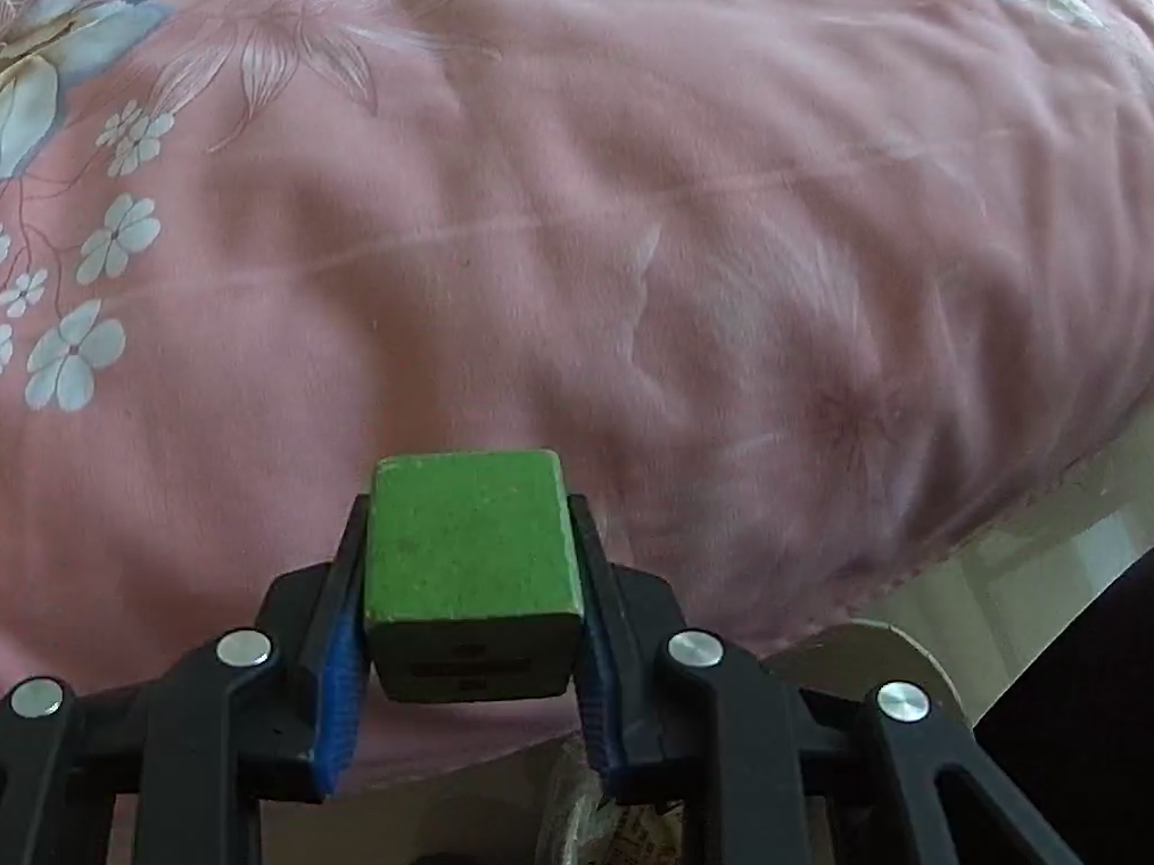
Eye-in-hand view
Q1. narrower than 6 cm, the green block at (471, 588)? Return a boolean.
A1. True

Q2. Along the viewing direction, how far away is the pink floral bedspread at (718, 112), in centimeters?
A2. It's roughly 17.3 cm from the lens.

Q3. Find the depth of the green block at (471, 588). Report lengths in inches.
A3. About 3.4 in from the camera.

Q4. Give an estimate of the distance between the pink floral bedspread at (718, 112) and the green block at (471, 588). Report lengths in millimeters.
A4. It's about 144 mm.

